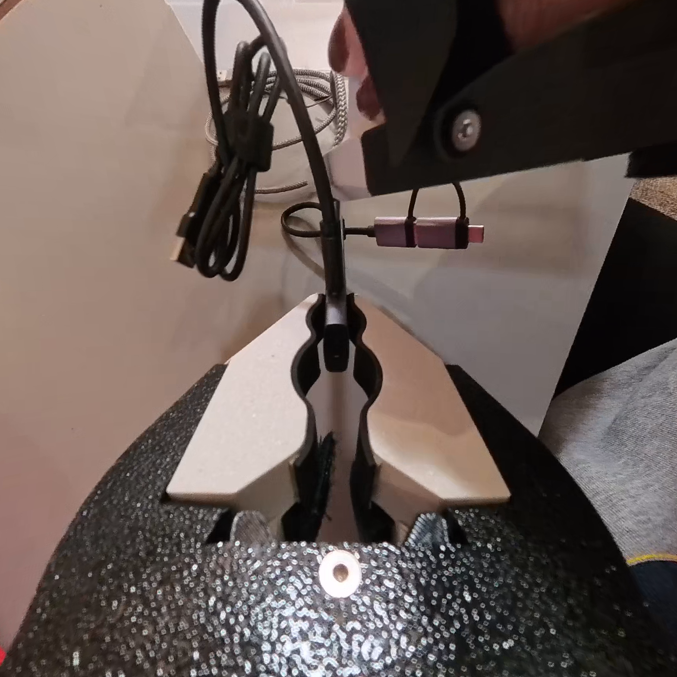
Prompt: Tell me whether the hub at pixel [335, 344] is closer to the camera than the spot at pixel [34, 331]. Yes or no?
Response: Yes.

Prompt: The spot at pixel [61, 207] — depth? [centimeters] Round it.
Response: 26 centimeters.

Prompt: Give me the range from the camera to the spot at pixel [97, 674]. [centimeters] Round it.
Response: 4 centimeters.

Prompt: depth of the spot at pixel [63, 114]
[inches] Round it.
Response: 11 inches.

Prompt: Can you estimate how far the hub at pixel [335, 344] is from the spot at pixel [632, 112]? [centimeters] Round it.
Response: 9 centimeters.

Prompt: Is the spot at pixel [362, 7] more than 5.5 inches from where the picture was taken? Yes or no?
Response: No.

